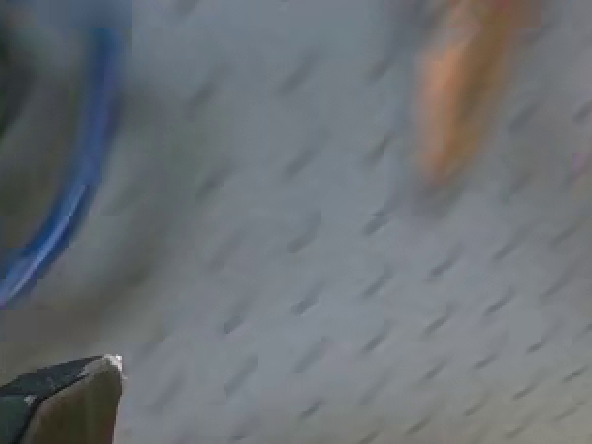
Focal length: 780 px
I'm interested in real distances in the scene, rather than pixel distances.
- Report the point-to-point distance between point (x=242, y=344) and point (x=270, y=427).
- 42mm
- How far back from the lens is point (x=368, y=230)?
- 234mm
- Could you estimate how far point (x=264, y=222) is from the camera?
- 219mm
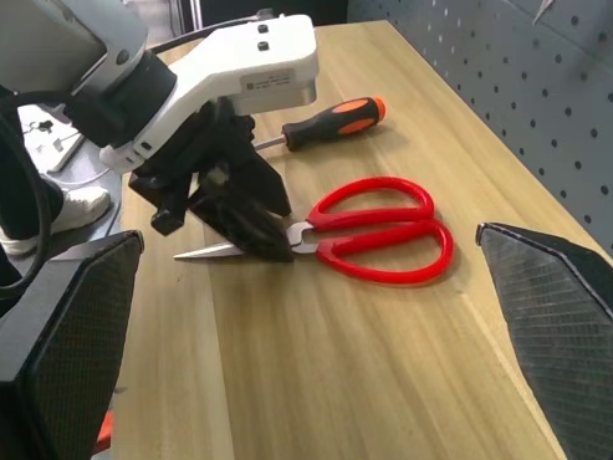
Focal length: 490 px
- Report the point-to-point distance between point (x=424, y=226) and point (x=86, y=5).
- 214mm
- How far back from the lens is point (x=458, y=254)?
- 294mm
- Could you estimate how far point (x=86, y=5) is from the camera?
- 185mm
